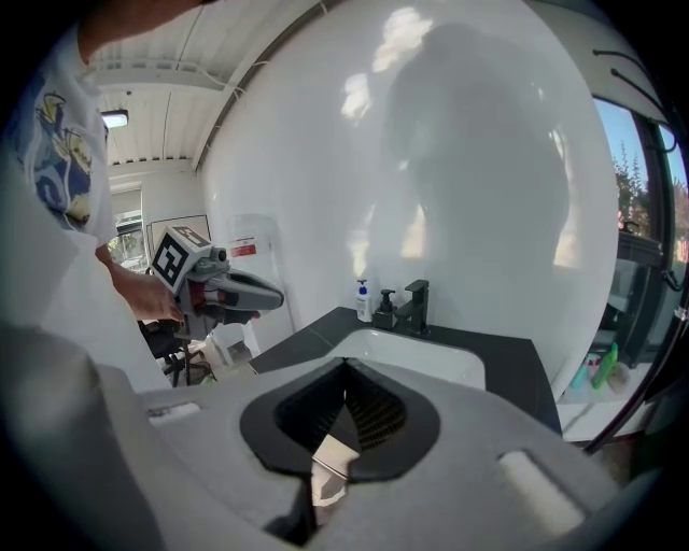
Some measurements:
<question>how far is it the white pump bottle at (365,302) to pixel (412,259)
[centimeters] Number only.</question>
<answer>23</answer>
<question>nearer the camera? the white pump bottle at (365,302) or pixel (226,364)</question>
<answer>white pump bottle at (365,302)</answer>
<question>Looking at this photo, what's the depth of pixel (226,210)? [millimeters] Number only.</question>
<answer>1436</answer>
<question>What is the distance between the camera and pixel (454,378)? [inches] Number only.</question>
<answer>15</answer>
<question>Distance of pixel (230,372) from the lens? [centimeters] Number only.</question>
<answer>123</answer>
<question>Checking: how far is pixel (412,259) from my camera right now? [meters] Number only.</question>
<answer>0.53</answer>
